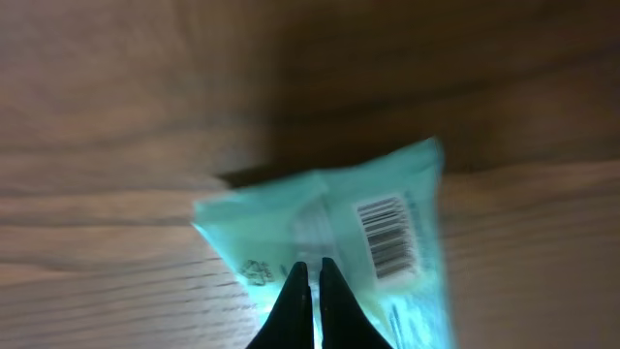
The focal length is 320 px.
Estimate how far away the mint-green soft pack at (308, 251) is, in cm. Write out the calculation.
Physical size ≈ 8.6 cm
Opposite edges: (222, 257), (438, 244)
Size in the image = √((438 - 222)² + (257 - 244)²) = 216 px
Distance from the camera = focal length · physical size / size in the image = 320 · 8.6 / 216 = 12.7 cm
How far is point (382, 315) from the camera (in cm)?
12.6
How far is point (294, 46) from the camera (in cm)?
11.5
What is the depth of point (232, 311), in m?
0.13
